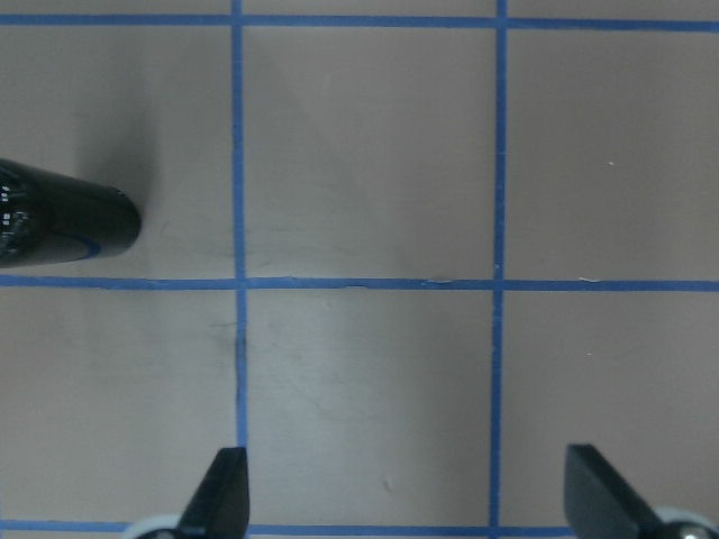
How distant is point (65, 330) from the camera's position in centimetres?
48.8

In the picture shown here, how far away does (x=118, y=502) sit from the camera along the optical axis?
1.635 feet

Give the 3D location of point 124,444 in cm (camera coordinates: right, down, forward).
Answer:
(-22.9, 16.8, 49.5)

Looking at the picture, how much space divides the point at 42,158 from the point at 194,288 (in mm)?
184

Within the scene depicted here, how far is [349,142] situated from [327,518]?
0.359 m

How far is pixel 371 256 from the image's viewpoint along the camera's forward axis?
48.5 cm

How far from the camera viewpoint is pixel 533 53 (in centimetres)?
47.5

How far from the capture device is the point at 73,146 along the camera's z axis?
47.8 cm

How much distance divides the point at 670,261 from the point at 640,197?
0.067m

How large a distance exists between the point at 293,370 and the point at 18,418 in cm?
26.7

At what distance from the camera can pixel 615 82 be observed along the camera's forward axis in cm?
47.7

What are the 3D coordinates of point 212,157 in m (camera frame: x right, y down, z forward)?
(-0.140, -0.102, 0.479)

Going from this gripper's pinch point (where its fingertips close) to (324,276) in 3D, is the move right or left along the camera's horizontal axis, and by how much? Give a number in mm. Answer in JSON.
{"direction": "left", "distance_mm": 50}

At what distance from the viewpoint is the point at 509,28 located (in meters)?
0.473

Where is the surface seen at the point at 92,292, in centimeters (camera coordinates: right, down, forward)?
(-25.5, 2.2, 48.7)

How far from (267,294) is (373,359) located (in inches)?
4.60

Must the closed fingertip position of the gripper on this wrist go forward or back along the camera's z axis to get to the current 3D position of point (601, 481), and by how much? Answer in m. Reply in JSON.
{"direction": "back", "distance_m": 0.037}

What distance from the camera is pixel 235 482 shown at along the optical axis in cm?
13.1

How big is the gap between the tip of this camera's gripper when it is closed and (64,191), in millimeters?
327

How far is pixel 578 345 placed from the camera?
49.1cm

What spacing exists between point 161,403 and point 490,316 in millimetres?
322

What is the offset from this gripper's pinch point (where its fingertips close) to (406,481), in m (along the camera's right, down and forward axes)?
(0.028, 0.146, 0.338)
